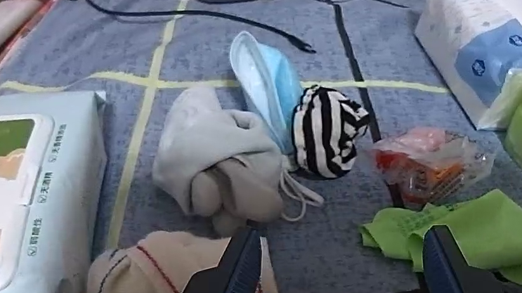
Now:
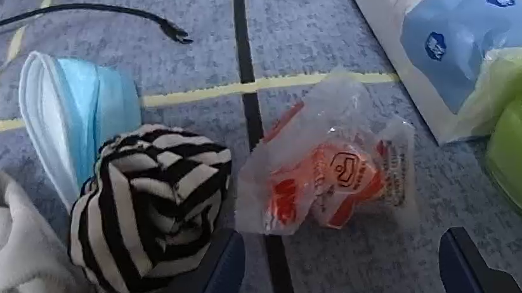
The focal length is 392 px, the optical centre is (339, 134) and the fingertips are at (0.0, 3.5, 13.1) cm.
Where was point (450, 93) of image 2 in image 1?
[485, 95]
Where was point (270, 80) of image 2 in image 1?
[373, 82]
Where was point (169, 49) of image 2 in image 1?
[300, 55]
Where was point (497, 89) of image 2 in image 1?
[513, 94]
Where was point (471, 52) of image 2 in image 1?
[500, 70]
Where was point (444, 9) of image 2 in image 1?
[484, 46]
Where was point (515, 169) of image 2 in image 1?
out of view
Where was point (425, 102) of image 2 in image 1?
[469, 103]
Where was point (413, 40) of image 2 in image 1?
[463, 64]
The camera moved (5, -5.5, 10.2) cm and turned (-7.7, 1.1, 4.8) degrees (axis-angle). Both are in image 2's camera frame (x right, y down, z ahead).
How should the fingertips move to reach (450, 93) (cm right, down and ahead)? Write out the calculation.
In image 1: (485, 95)
Lens distortion: small
Corrected for the turn = (485, 95) rotated by (7.7, -1.1, -4.8) degrees = (474, 29)
Disparity in y = 29 - 93 = -64 px
Pixels from centre = 29 - 134 = -105 px
Depth = (focal length * move down - pixels from centre * move ahead) / disparity = (392 * (-5.5) - (-105) * 10.2) / (-64) = (-2156 - (-1071)) / (-64) = -1085 / (-64) = 17.0 cm
Right of the camera: about 5.0 cm
Down from the camera: about -1.8 cm
Offset = (right, down, depth) - fingertips = (5.0, -1.8, 17.0) - (0.0, 3.5, 13.1) = (5.0, -5.3, 3.9) cm
If I closed now, would that point be between the fingertips? no
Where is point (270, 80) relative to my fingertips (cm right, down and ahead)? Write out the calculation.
In image 1: (373, 82)
Lens distortion: small
Corrected for the turn = (373, 82) rotated by (7.7, -1.1, -4.8) degrees = (359, 25)
Disparity in x = 359 - 270 = 89 px
Pixels from centre = 359 - 339 = 20 px
Depth = (focal length * move right - pixels from centre * move ahead) / disparity = (392 * 5 - 20 * 10.2) / 89 = (1960 - 204) / 89 = 1756 / 89 = 19.7 cm
Right of the camera = (x - centre x) * depth / focal length = (270 - 339) * 19.7 / 392 = -3.5 cm
Down from the camera = (y - centre y) * depth / focal length = (80 - 134) * 19.7 / 392 = -2.7 cm
Offset = (right, down, depth) - fingertips = (-3.5, -2.7, 19.7) - (0.0, 3.5, 13.1) = (-3.5, -6.2, 6.6) cm
If I closed now, would that point be between the fingertips? no
